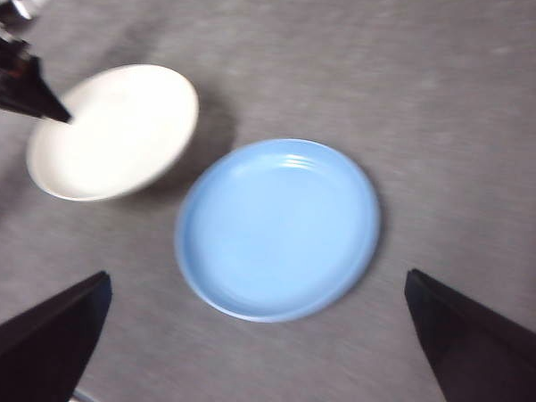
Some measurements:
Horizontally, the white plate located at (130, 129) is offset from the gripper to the left.
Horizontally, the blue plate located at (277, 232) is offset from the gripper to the right.
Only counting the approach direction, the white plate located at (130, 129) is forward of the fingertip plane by 39.7 centimeters.
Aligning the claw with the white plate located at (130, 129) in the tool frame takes 16.1 centimeters to the left and 4.5 centimeters down.
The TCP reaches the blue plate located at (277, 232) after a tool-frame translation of 2.0 centimeters to the right, 12.3 centimeters down and 26.8 centimeters forward.
